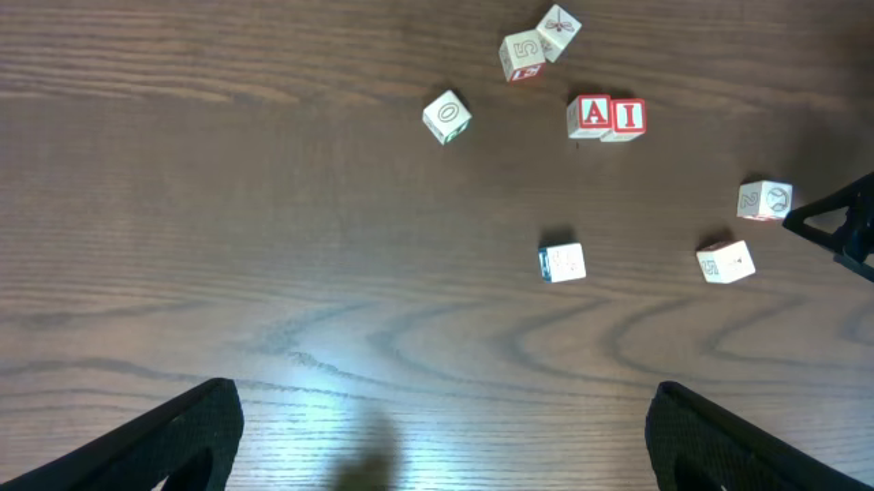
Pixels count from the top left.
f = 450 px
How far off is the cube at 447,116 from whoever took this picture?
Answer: 377 millimeters
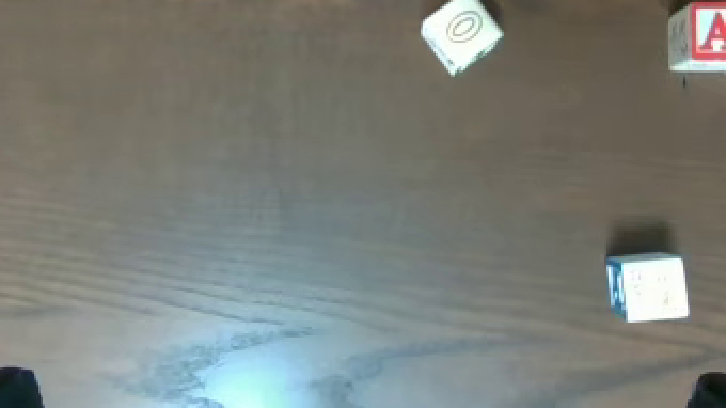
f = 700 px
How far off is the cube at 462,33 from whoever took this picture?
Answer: 355 millimeters
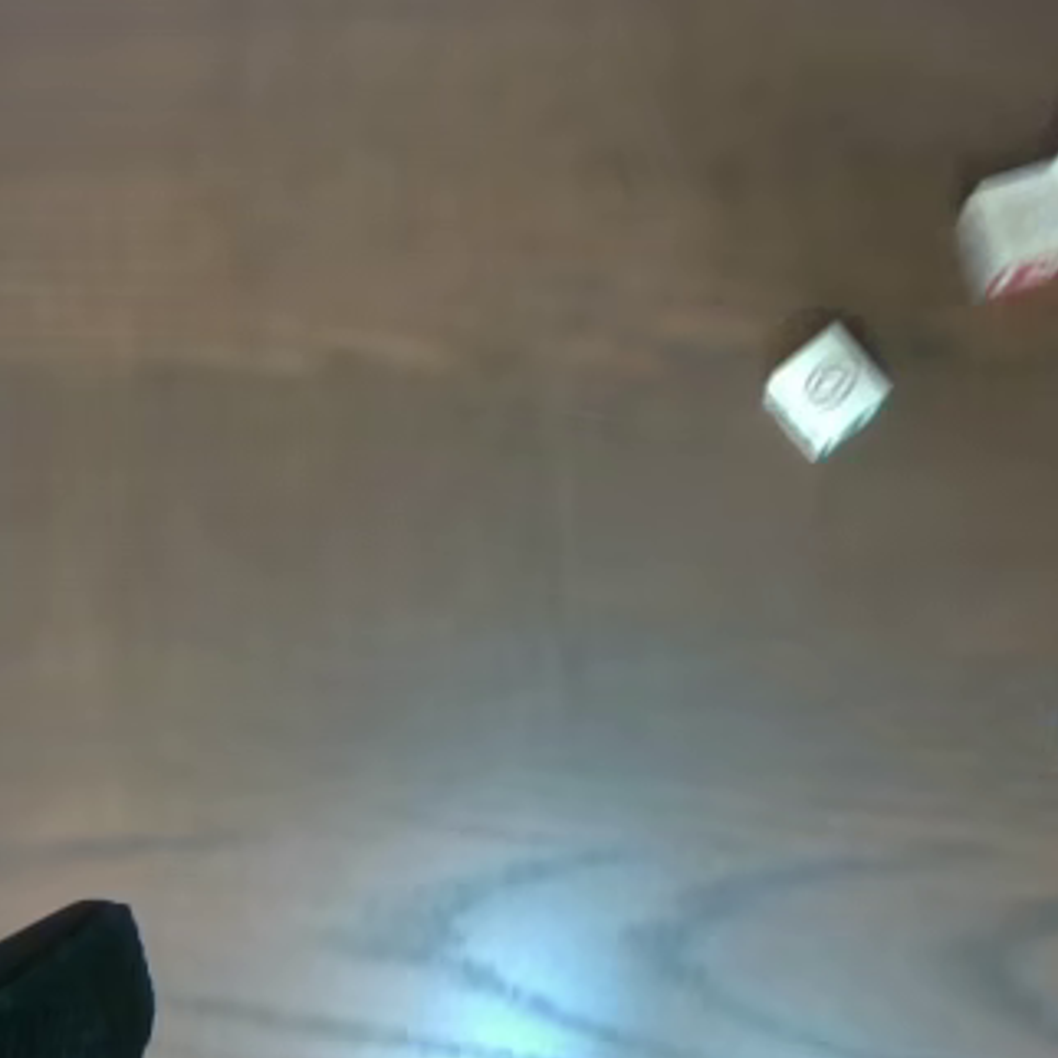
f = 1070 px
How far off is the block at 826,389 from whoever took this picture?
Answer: 367 millimeters
